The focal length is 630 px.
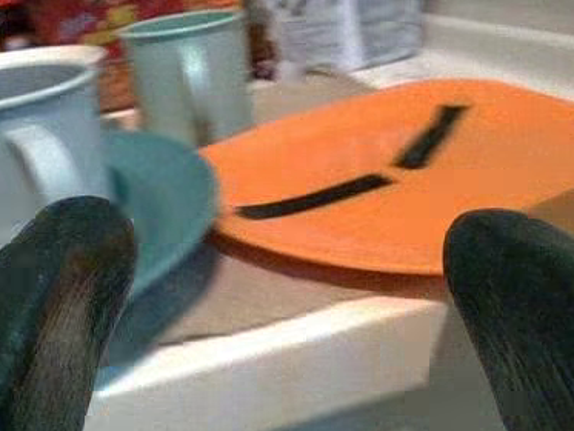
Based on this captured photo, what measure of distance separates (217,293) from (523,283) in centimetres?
16.5

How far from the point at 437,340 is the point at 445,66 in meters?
0.350

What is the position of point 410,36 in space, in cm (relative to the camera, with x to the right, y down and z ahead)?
(11.0, -16.2, 56.4)

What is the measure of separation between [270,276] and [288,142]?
4.99 inches

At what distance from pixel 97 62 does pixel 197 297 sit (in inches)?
3.86

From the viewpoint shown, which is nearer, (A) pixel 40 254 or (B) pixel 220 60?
(A) pixel 40 254

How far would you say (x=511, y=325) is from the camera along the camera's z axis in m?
0.086

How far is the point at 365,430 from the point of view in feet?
0.815

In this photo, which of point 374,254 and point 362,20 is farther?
point 362,20

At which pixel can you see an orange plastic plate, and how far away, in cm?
(419, 171), 31.4 cm

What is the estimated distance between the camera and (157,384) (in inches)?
7.79

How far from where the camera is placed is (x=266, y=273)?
24.8cm

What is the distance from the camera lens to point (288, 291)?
0.774 feet

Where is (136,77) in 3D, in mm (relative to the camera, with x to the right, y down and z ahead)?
(-95, -86, 383)

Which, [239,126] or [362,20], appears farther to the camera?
[362,20]

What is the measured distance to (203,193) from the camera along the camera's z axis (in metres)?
0.258

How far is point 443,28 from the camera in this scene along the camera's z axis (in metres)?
0.552

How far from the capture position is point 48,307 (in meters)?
0.067
